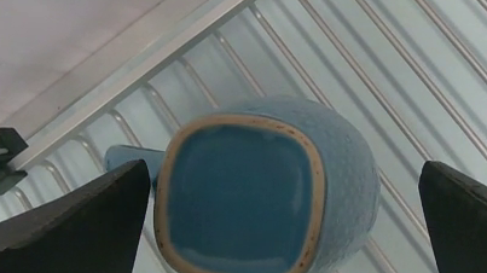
Operator: Does the TCP fall short of the dish rack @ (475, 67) after 20 cm along its heading? Reply YES or NO.
Robot: NO
Operator: State the lateral offset of the teal mug with respect to the gripper tips.
Robot: 1.1 cm left
Operator: Is the dish rack on the left or right of the gripper as seen in the photo?
Robot: Right
